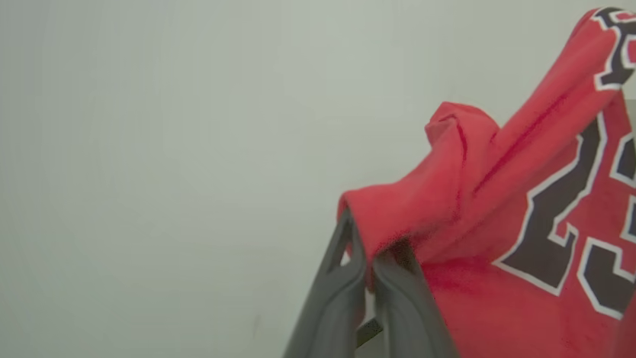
Input: Any jersey in view?
Output: Yes.
Input: How far back from the lens is the surface at 192,172? Measure in centimeters.
Output: Around 54.0cm.
